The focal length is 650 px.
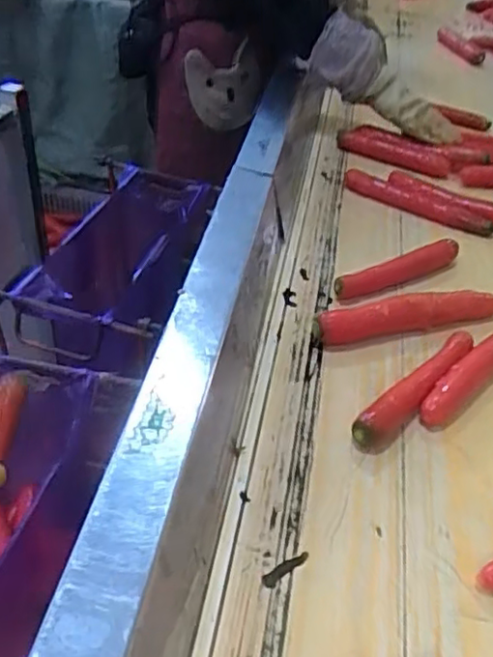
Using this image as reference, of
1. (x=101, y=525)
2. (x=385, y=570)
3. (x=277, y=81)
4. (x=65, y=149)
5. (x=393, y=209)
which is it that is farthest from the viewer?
(x=65, y=149)

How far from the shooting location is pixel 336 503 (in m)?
0.601

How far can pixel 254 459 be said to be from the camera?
2.062ft

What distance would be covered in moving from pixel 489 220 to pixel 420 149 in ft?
0.705

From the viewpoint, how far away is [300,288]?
872 millimetres

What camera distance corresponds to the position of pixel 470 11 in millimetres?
2213

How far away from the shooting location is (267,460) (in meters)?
0.630

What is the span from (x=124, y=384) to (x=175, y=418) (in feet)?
1.006

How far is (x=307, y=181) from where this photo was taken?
115.6cm

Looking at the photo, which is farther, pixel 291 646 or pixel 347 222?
pixel 347 222

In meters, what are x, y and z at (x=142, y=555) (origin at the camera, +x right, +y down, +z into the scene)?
(-0.068, 0.148, 0.421)

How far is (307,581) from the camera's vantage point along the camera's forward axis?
1.761 feet

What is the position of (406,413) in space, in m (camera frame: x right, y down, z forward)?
(0.168, 0.089, 0.686)

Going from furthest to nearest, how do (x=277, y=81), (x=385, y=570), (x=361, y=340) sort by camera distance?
(x=277, y=81) → (x=361, y=340) → (x=385, y=570)

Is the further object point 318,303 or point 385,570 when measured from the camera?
point 318,303

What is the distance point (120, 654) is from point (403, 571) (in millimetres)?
280

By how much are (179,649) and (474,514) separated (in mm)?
310

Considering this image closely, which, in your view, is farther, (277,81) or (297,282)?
(277,81)

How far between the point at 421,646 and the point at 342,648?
65 mm

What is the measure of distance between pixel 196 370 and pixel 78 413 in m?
0.314

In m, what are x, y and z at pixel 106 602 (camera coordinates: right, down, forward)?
(-0.085, 0.167, 0.391)

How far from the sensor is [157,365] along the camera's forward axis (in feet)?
1.850

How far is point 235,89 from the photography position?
1.353 meters
